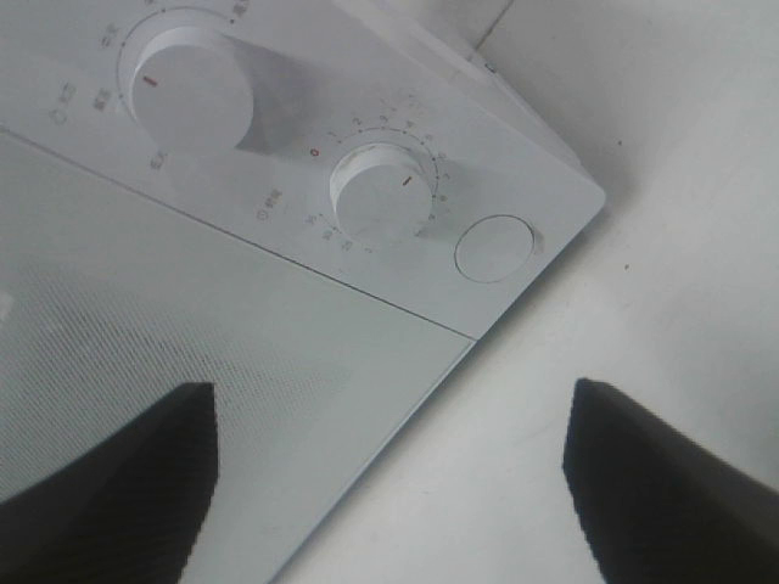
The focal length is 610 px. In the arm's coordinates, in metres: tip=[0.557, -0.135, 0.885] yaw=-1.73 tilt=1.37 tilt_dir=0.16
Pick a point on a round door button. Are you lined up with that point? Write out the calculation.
Round door button: pixel (493, 250)
Spot straight below the gripper: below the image
Offset right in the image: about -0.028 m
Offset up in the image: about 0.132 m
Image right, in the arm's axes = (cos(yaw), sin(yaw)) = (cos(-1.73), sin(-1.73)) = (-0.159, -0.987)
Image up, in the arm's axes = (-sin(yaw), cos(yaw)) = (0.987, -0.159)
Move = offset right * image right + offset up * image up = -0.028 * (-0.159, -0.987) + 0.132 * (0.987, -0.159) = (0.135, 0.007) m
New position = tip + move = (0.557, -0.135) + (0.135, 0.007) = (0.692, -0.128) m
Length of the move = sqrt(0.135^2 + 0.007^2) = 0.135 m
Lined up (within 0.02 m)? 0.135 >= 0.02, so no
